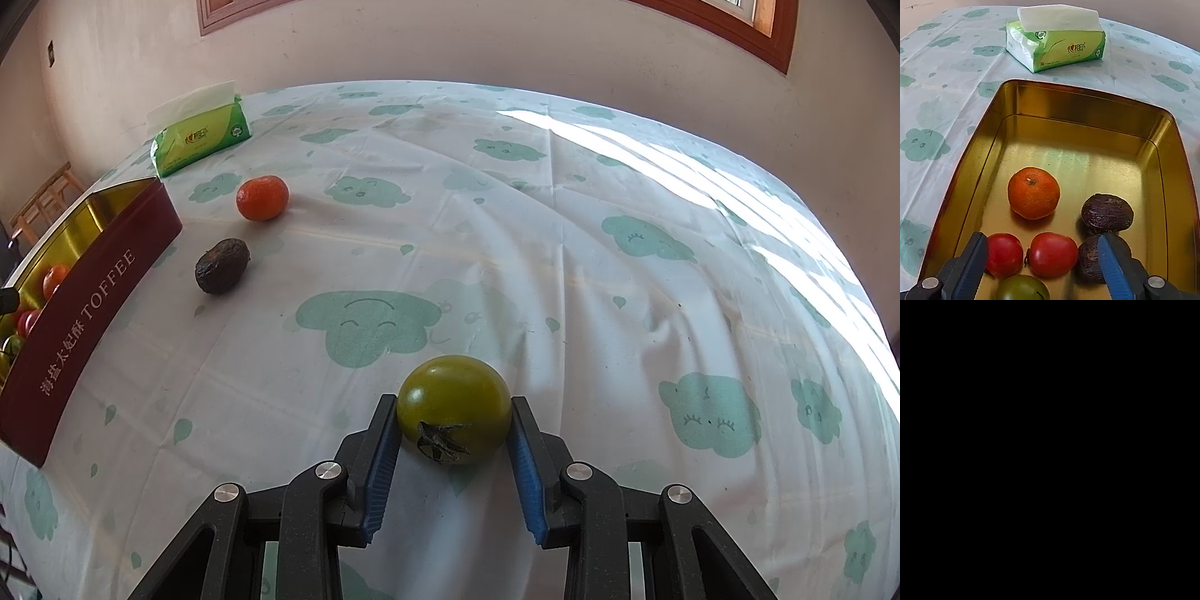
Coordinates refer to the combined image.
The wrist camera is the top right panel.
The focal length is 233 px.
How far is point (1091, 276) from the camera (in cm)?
14.3
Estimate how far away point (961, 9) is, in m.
0.498
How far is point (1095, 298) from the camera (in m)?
0.156
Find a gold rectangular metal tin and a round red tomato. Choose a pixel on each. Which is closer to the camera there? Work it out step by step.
Gold rectangular metal tin: pixel (1176, 163), depth ≈ 18.6 cm
Round red tomato: pixel (1052, 254), depth ≈ 14.8 cm
Depths: 14.8 < 18.6
Answer: round red tomato
